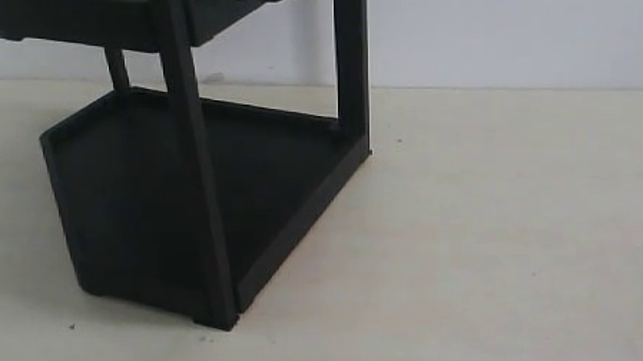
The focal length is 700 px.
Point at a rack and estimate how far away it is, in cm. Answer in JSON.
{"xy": [205, 196], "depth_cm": 35.3}
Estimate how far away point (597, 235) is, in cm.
46.6
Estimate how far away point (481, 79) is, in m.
0.67
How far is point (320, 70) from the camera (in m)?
0.68
